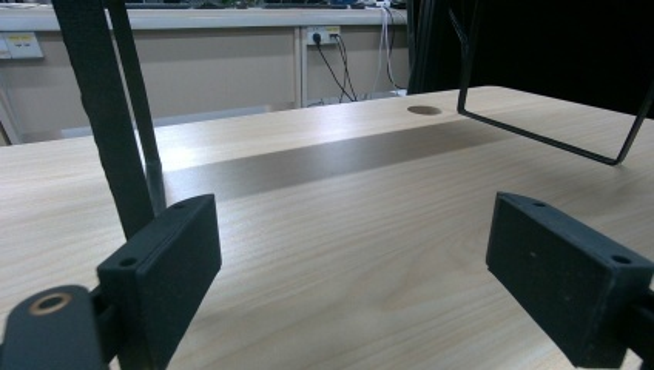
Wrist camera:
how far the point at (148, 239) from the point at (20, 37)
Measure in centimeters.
roughly 131.5 centimeters
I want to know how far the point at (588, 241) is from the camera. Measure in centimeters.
roughly 7.6 centimeters
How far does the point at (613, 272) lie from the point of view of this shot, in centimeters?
roughly 6.7 centimeters
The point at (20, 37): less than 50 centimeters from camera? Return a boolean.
false
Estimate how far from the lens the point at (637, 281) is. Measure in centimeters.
roughly 6.7 centimeters
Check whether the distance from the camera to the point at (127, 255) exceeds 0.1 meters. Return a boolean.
false
